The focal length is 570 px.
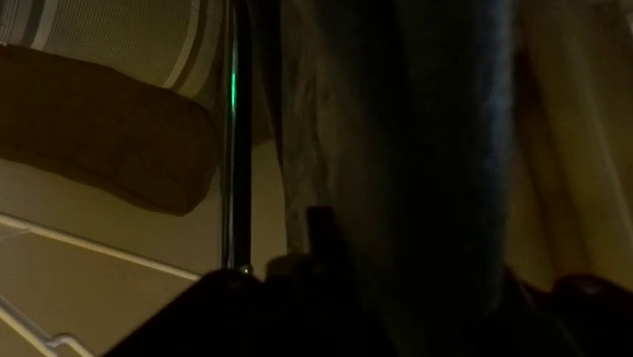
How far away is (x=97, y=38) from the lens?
3.997 ft

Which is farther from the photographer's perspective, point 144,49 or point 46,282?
point 144,49

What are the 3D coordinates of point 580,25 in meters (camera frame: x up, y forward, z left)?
(0.361, 1.420, -0.623)

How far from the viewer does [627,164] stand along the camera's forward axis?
133.7cm

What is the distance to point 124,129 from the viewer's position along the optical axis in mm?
1391

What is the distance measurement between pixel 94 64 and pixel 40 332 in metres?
1.125

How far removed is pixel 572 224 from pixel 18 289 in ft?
4.138

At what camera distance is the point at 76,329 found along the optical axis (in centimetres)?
36.1

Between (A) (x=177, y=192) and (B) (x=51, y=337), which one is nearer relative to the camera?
(B) (x=51, y=337)

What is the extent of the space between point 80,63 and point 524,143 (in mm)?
1098

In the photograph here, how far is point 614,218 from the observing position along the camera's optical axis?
129.8 centimetres

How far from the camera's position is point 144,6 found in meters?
1.249

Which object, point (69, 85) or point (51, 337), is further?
point (69, 85)

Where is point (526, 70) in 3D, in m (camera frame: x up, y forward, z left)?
(0.270, 1.481, -0.521)

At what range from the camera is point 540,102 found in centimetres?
143.9

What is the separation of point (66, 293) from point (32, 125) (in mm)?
1057

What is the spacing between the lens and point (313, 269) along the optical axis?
127 mm
